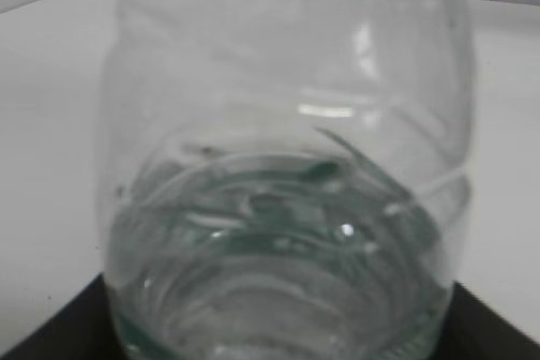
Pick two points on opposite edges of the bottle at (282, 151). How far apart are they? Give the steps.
Real size ≈ 19.9 cm
Endpoints: (99, 151), (467, 151)
Size in the image = 467 − 99 = 368 px
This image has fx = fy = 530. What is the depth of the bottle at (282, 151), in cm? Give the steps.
Distance from the camera = focal length × real size ÷ size in the image = 530 × 19.9 ÷ 368 = 28.7 cm
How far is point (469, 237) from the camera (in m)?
0.222
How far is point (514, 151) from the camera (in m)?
0.288
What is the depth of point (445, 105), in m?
0.339
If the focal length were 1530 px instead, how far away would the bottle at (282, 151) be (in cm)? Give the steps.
Distance from the camera = focal length × real size ÷ size in the image = 1530 × 19.9 ÷ 368 = 82.7 cm
